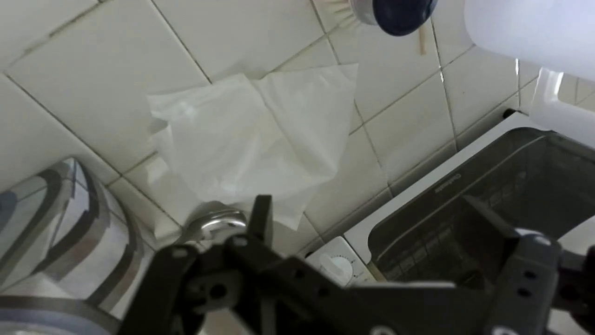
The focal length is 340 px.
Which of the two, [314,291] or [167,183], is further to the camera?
[167,183]

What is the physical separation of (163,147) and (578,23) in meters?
0.349

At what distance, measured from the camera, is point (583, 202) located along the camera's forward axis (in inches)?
13.54

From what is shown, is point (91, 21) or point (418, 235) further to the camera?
point (418, 235)

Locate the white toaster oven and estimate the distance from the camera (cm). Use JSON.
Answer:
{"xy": [437, 210], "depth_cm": 39.9}

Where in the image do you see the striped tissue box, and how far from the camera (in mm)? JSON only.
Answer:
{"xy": [79, 232], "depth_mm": 220}

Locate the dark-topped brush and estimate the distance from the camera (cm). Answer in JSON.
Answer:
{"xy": [404, 14], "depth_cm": 24.9}

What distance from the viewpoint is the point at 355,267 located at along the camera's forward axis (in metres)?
0.385

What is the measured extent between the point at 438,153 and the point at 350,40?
21.7cm

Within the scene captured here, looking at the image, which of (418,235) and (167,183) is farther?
(418,235)

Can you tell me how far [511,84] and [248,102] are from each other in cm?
35.8

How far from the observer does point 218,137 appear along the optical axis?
1.021 ft

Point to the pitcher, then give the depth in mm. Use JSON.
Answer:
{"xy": [534, 32], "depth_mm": 299}

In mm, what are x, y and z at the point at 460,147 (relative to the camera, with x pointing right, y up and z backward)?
(223, 28, -469)

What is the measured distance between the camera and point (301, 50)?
0.309 m

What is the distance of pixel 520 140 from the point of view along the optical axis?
1.363ft

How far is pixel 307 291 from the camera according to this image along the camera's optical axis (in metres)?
0.084

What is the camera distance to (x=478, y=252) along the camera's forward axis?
139mm

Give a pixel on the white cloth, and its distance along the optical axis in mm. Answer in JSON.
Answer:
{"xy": [251, 140], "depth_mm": 327}

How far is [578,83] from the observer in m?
0.515

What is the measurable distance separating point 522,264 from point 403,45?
0.301 m

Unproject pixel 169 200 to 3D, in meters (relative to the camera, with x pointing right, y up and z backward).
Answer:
(-0.126, -0.032, -0.335)
